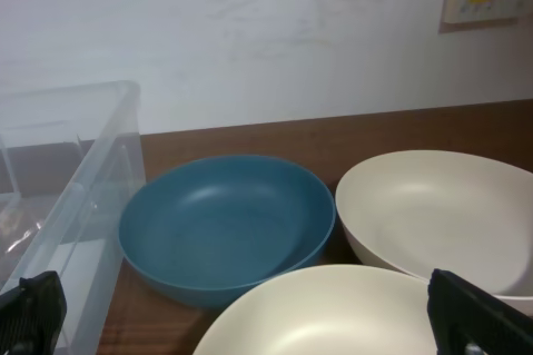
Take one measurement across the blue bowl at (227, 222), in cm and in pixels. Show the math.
True size: about 19.2 cm
Edges: (135, 268), (318, 180)
Apparent size = sqrt((318 - 135)^2 + (268 - 180)^2) = 203 px
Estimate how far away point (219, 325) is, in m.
0.223
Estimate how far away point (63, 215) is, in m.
0.216
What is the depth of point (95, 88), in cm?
42.3
